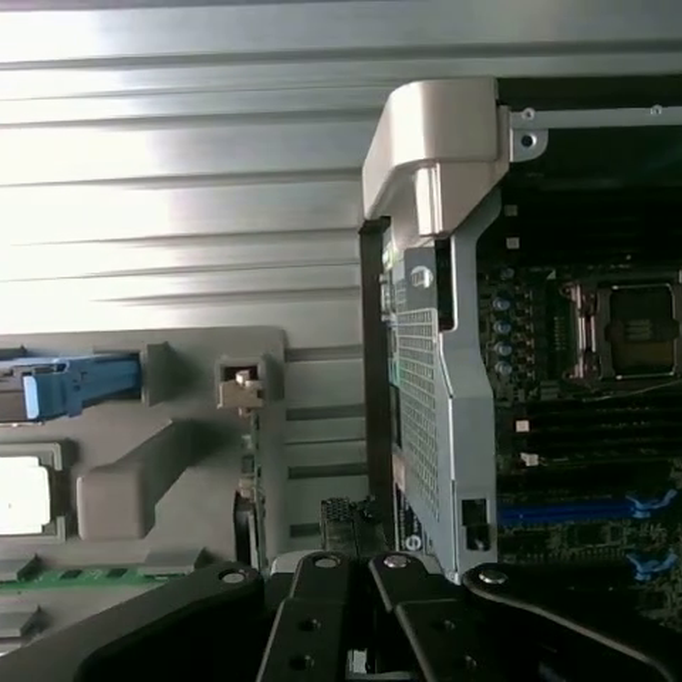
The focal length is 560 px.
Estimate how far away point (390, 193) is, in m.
0.260
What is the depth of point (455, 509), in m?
0.212
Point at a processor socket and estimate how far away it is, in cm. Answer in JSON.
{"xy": [637, 320], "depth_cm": 36.1}
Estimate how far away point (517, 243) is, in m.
0.342
